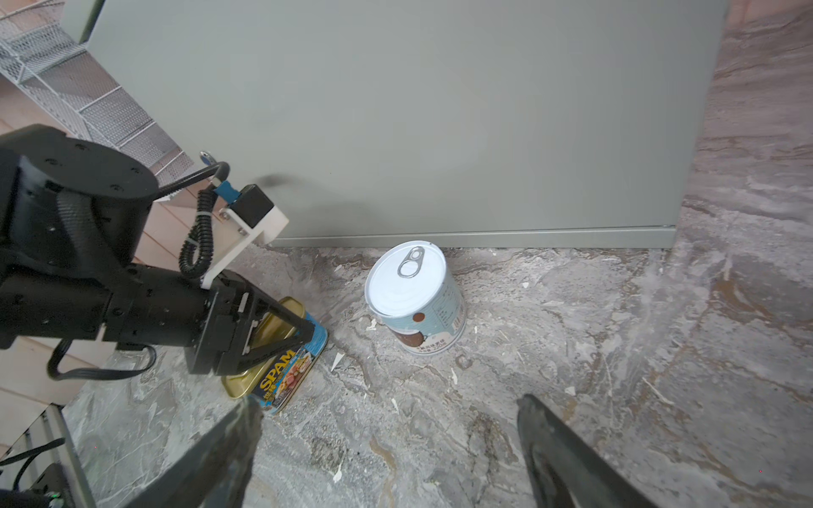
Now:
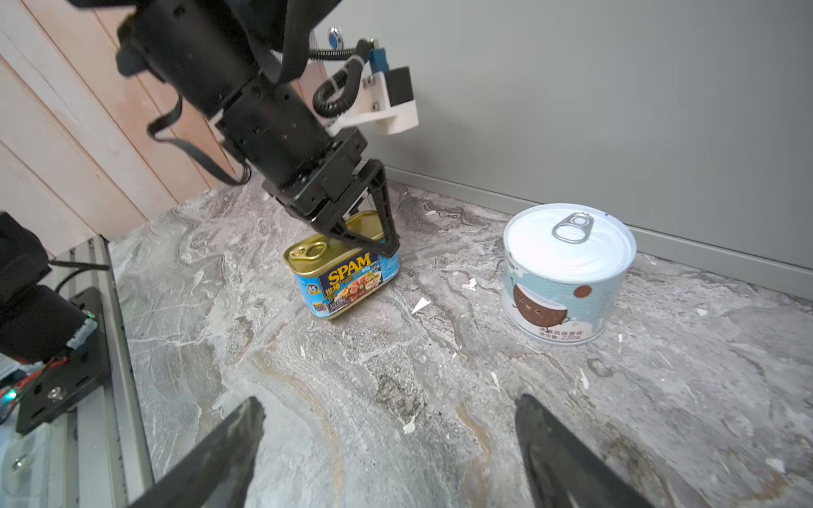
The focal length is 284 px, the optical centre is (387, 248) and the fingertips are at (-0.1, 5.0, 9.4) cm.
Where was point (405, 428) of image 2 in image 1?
[334, 478]
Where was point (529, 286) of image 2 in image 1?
[390, 324]
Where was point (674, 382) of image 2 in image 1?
[510, 352]
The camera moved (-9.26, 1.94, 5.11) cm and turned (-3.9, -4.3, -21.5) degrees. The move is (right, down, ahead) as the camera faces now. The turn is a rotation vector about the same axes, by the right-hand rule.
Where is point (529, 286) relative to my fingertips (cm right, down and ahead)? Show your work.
Match in image 1: (390, 324)
Lens distortion: small
With the camera's turn undone = (390, 324) rotated by (3.9, 4.3, 21.5) degrees = (387, 304)
Shift in x = 387 − 529 = -142 px
Pixels from centre = 387 − 387 = 0 px
Depth = (focal length × move right − pixels from centre × move ahead) / shift = (284 × (-9.26) − 0 × 5.11) / (-142) = (-2629.84 − 0) / (-142) = -2629.84 / (-142) = 18.5 cm
Right of the camera ≈ 9.4 cm
Down from the camera ≈ 2.3 cm
Offset = (right, down, depth) − fingertips = (9.4, 2.3, 18.5) − (-0.1, 5.0, 9.4) = (9.5, -2.7, 9.1) cm
Is that point where the fingertips would close? no
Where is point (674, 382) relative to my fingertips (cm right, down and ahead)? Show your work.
Match in image 1: (510, 352)
Lens distortion: small
With the camera's turn undone = (510, 352) rotated by (3.9, 4.3, 21.5) degrees = (488, 375)
Shift in x = 488 − 674 = -186 px
Pixels from centre = 488 − 387 = 101 px
Depth = (focal length × move right − pixels from centre × move ahead) / shift = (284 × (-9.26) − 101 × 5.11) / (-186) = (-2629.84 − 516.11) / (-186) = -3145.95 / (-186) = 16.9 cm
Right of the camera ≈ 17.2 cm
Down from the camera ≈ 7.4 cm
Offset = (right, down, depth) − fingertips = (17.2, 7.4, 16.9) − (-0.1, 5.0, 9.4) = (17.3, 2.4, 7.5) cm
Is that point where the fingertips would close? no
